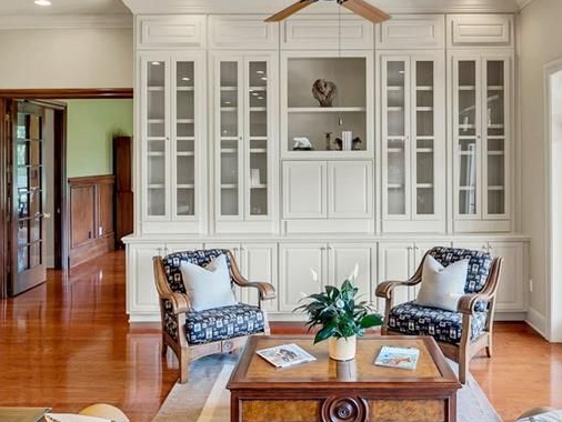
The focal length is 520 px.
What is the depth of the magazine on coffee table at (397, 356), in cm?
290.4
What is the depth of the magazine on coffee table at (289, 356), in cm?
295.5
